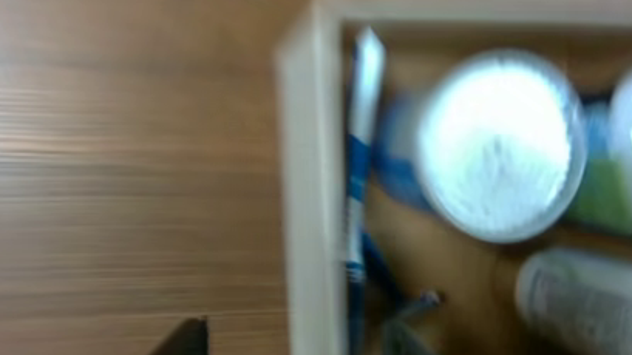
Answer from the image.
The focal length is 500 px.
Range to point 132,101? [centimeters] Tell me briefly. From the lens, point 132,101 is about 26.6 centimeters away.
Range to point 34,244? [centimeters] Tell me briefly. From the lens, point 34,244 is about 26.0 centimeters away.
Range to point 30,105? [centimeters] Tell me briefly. From the lens, point 30,105 is about 25.5 centimeters away.
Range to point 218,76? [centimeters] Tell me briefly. From the lens, point 218,76 is about 27.5 centimeters away.
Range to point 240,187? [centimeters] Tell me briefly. From the lens, point 240,187 is about 28.1 centimeters away.
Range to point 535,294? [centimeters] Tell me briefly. From the lens, point 535,294 is about 28.1 centimeters away.
